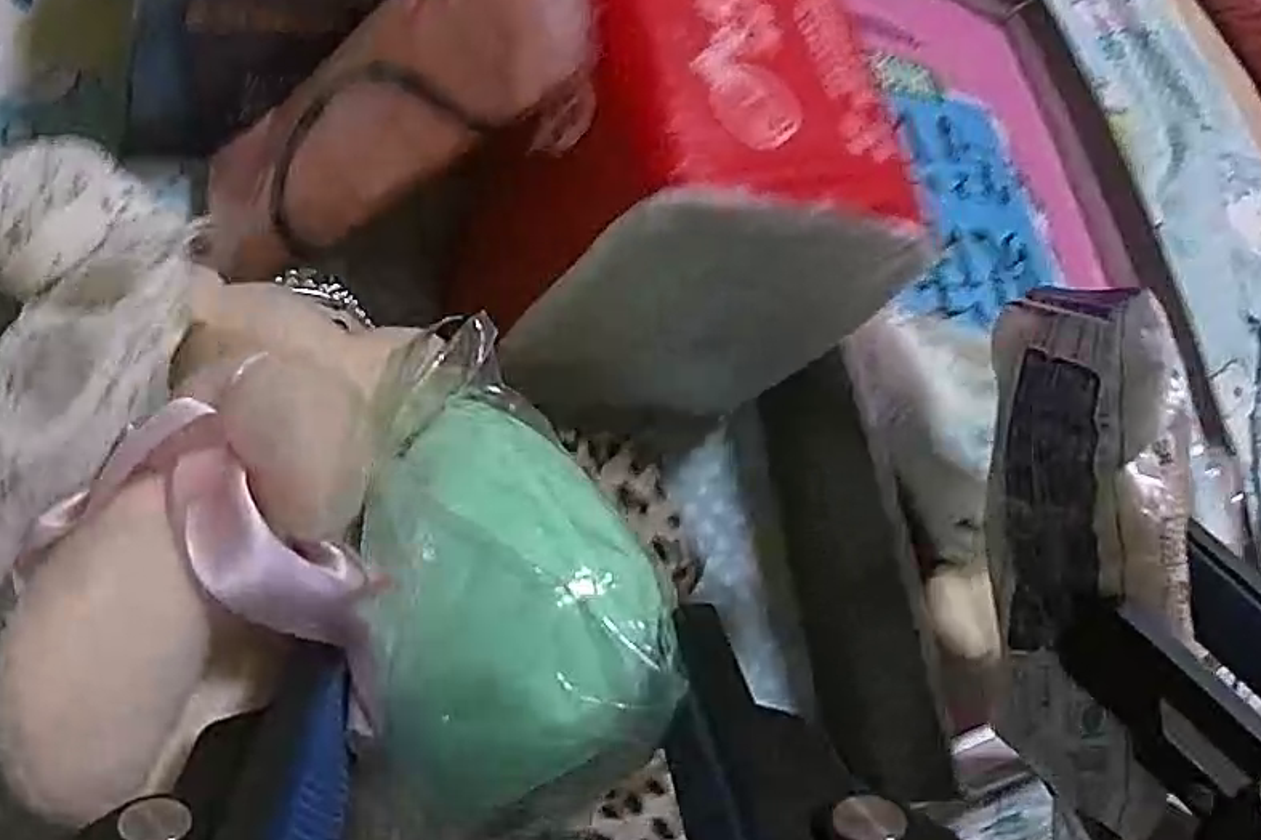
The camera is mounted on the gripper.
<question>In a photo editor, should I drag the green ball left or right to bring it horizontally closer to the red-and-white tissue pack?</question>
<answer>right</answer>
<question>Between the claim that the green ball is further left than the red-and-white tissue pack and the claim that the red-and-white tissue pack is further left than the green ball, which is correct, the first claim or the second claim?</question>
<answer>the first claim</answer>
